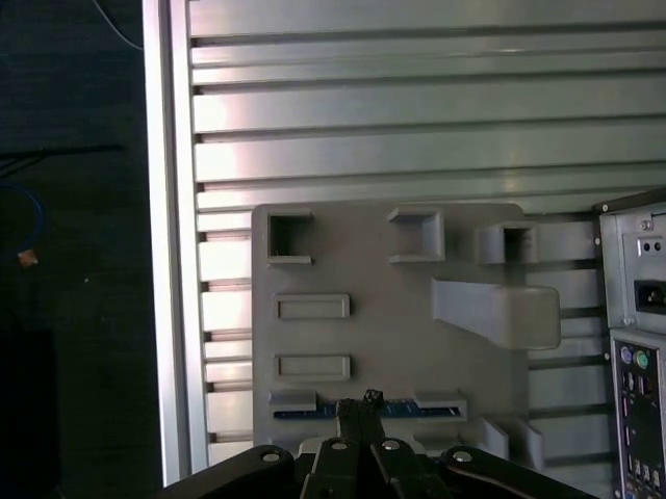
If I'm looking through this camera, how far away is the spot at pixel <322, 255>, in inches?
12.7 inches
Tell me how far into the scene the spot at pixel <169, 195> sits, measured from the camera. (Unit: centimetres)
32.8 centimetres
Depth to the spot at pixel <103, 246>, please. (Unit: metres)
1.137 metres
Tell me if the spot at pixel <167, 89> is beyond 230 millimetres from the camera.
yes
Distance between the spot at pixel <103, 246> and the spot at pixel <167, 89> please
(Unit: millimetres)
954 millimetres
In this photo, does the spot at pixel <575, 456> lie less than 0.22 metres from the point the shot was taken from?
no
